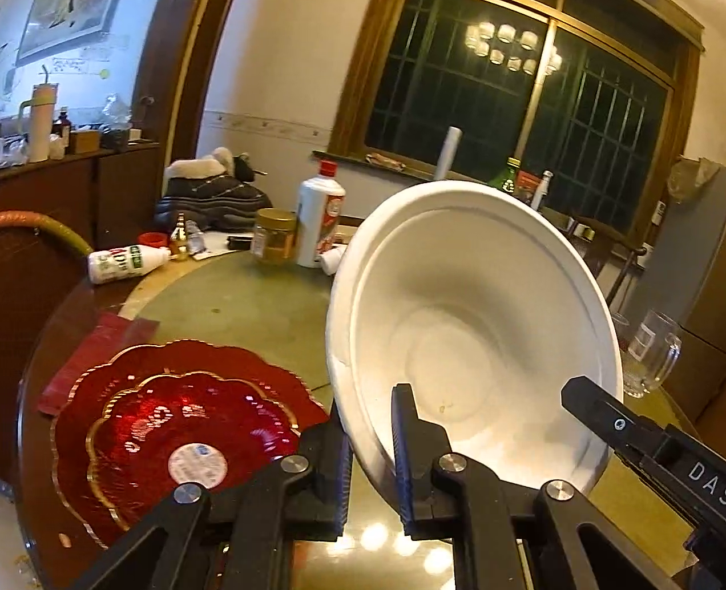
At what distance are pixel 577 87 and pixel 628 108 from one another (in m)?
0.381

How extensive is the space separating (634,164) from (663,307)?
2.991 ft

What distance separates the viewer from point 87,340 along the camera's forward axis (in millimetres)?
313

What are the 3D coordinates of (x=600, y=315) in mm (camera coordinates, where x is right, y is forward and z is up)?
(121, 151, -10)

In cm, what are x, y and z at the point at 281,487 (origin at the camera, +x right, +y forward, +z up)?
(-1.9, 7.0, -4.3)

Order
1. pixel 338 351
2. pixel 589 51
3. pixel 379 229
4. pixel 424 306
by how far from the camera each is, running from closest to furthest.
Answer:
1. pixel 338 351
2. pixel 379 229
3. pixel 424 306
4. pixel 589 51

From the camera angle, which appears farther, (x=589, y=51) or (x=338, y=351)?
(x=589, y=51)

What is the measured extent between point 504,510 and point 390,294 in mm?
101

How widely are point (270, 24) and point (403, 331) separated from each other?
2.016 m

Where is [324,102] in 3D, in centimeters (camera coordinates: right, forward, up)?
(-20.1, 160.7, 98.3)

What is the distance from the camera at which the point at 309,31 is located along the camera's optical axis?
144.5 centimetres

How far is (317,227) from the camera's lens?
0.582m

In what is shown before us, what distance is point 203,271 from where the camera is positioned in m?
0.517

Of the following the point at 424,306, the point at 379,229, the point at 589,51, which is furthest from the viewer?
the point at 589,51

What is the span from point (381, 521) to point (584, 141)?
2.133 meters

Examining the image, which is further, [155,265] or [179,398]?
[155,265]

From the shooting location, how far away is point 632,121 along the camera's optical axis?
146.0 centimetres

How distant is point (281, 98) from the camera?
5.312 feet

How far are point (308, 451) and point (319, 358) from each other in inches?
13.93

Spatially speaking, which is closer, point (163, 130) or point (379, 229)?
point (379, 229)

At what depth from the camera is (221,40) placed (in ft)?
4.870

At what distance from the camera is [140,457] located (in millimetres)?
195

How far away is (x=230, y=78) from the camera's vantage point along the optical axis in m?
1.589
